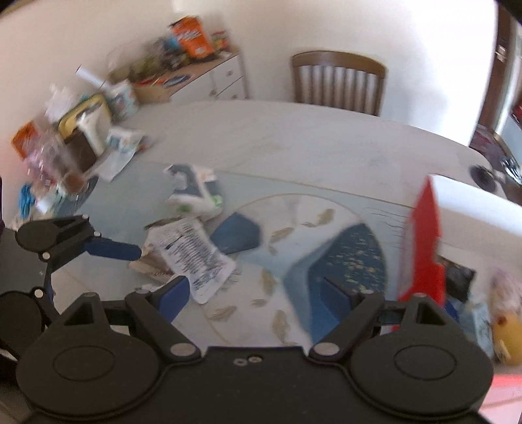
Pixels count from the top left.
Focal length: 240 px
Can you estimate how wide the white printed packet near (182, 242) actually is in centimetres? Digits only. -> 6.1
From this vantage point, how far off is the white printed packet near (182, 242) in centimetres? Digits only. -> 29.4
